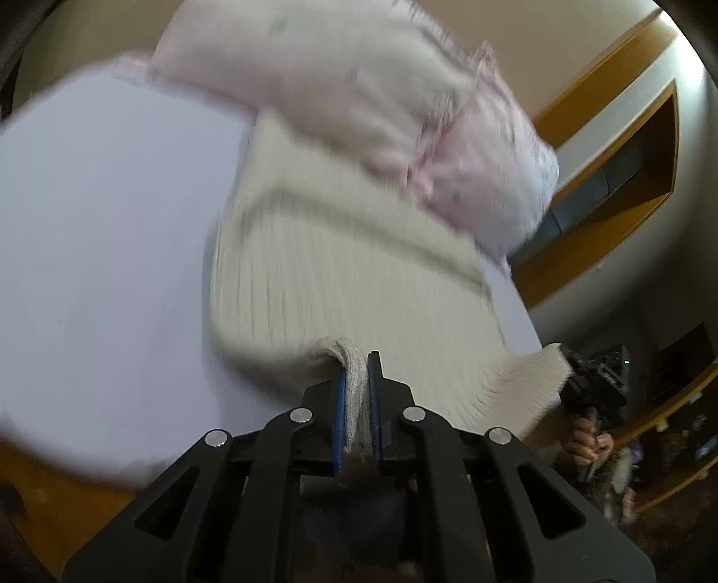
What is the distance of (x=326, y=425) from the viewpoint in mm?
79

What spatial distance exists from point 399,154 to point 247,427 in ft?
1.436

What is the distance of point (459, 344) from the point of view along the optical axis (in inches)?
12.44

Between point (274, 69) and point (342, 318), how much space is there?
14.83 inches

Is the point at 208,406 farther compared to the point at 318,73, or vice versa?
the point at 318,73

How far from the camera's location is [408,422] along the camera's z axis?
7.6cm

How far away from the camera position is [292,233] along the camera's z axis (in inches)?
9.61

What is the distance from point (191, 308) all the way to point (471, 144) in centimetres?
51.5

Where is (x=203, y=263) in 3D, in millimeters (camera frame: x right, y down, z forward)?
(-105, -25, 177)

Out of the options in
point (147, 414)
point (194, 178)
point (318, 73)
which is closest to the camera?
point (147, 414)

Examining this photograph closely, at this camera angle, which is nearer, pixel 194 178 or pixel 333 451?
pixel 333 451

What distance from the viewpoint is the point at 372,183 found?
40.9 cm

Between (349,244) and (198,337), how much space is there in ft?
0.607

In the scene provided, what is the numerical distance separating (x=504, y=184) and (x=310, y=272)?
0.471 m

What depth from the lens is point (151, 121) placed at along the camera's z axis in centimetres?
21.5

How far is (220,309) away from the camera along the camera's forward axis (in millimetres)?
163

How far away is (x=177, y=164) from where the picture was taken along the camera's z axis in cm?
20.9

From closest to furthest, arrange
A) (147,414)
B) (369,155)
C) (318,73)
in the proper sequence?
(147,414)
(318,73)
(369,155)

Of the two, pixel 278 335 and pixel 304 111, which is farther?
pixel 304 111

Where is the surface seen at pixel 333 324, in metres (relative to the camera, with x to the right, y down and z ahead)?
(-0.015, 0.019, 0.214)

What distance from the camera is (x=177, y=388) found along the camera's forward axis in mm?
126

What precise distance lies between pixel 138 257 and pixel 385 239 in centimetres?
27.4

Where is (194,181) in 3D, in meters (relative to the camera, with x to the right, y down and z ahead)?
(-0.146, -0.109, 0.211)
